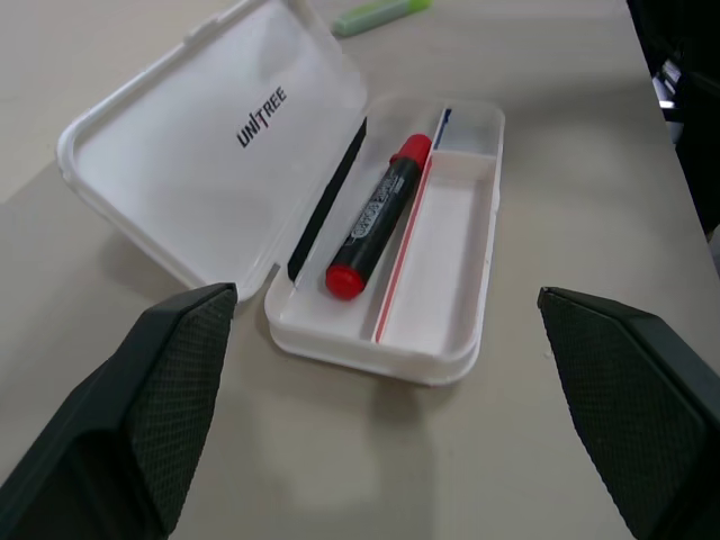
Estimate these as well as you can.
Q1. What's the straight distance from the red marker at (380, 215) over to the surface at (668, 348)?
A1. Approx. 159 mm

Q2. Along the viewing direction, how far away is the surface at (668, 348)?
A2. Approx. 67 mm

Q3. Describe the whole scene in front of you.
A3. An open white plastic case with 'UNITREE' printed inside its lid sits on a pale tabletop, with a black and red marker lying in its left compartment. My two dark gripper fingers reach in from the lower left and right, spread apart and holding nothing. A green pen-like object lies behind the case, and there is something dark beyond the table at the upper right.

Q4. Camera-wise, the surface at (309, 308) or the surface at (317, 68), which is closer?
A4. The surface at (309, 308)

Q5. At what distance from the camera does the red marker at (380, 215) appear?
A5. Approx. 216 mm

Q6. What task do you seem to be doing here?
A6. I seem to be packing a pencil case or taking a marker out of it.

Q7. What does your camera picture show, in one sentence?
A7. It shows an open white pencil case holding a black marker with red ends on a pale table, seen between two open black gripper fingers.

